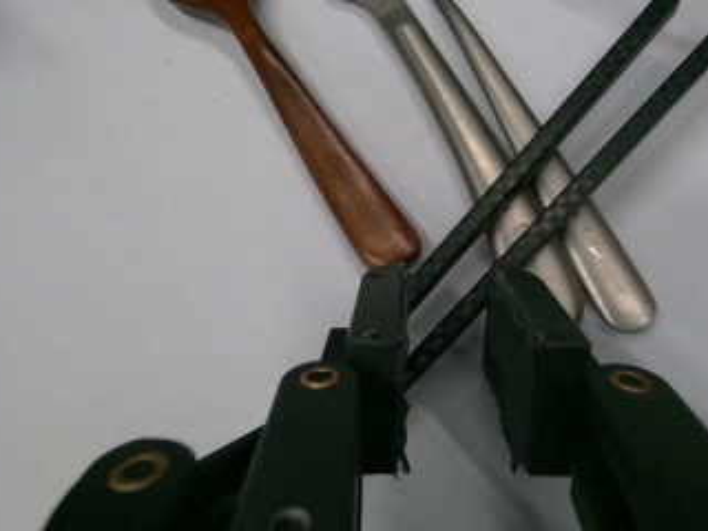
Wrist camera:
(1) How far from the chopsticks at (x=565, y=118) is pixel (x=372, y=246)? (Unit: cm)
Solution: 5.6
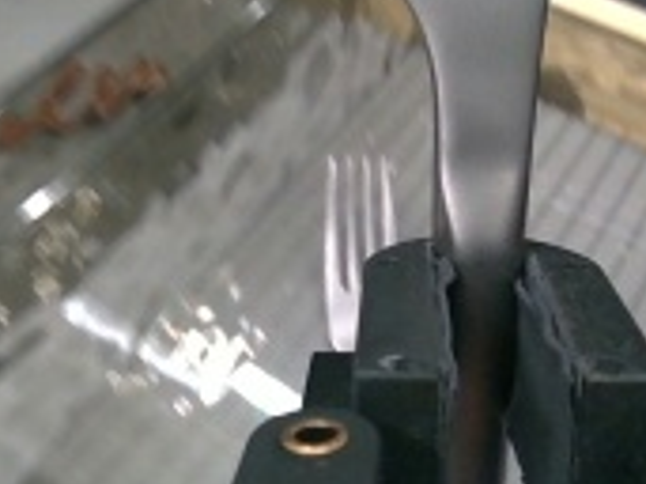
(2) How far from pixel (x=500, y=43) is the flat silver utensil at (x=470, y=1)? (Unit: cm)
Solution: 0.6
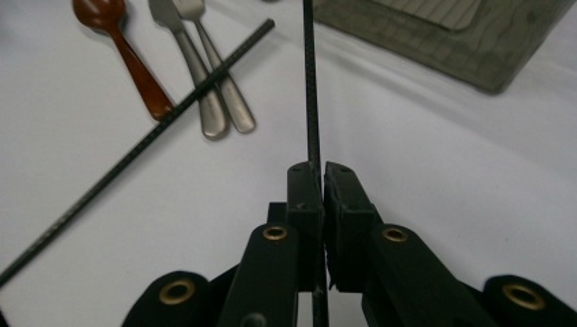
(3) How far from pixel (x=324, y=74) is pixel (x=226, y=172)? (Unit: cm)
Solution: 9.3
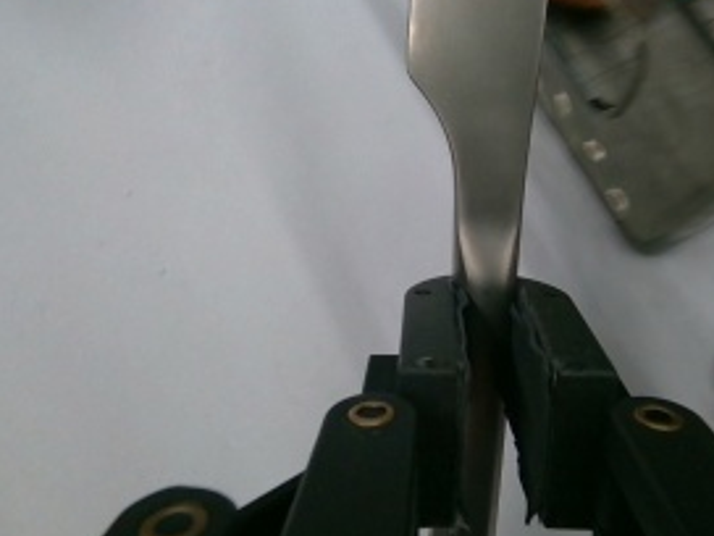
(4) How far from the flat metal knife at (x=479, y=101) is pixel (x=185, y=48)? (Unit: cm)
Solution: 14.3
